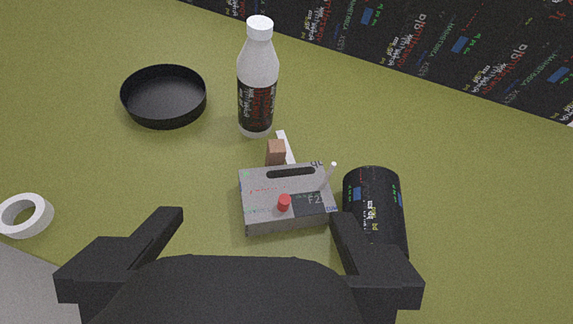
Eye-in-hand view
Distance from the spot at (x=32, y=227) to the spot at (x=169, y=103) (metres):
0.24
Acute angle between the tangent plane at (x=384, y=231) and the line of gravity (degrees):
86
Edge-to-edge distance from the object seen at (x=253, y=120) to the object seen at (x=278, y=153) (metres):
0.05
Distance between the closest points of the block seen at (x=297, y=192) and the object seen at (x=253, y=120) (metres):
0.08
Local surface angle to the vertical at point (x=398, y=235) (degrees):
67
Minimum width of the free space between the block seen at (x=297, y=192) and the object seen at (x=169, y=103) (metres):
0.13
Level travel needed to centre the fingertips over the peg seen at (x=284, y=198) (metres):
0.08
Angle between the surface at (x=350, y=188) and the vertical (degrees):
25
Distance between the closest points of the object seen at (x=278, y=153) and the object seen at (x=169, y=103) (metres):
0.14
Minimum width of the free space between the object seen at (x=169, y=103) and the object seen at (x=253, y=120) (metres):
0.06
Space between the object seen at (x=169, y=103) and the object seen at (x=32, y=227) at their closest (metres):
0.15
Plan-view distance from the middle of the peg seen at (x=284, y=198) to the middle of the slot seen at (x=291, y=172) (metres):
0.05
